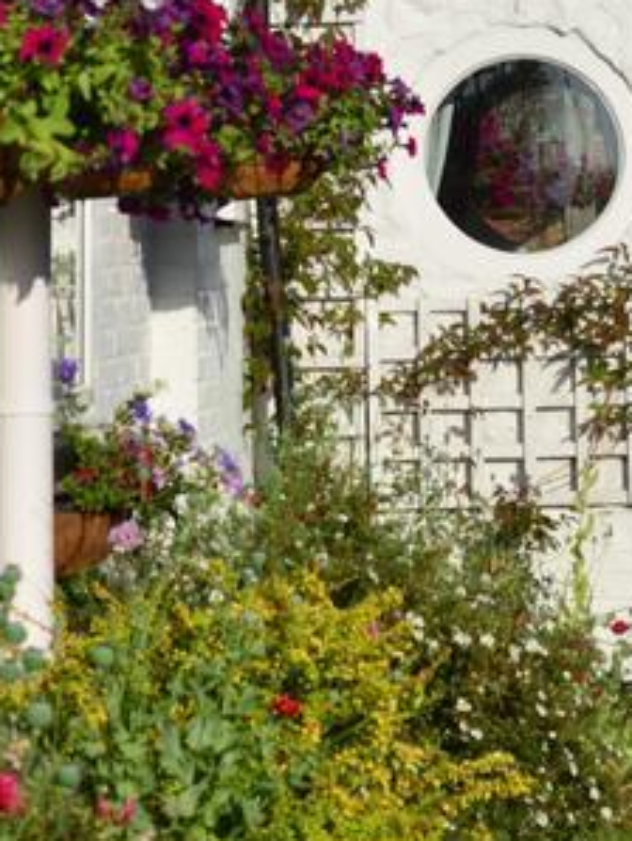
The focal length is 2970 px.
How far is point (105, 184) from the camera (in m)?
6.902
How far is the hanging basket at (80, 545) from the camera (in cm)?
907.0
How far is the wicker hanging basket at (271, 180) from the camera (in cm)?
765.2
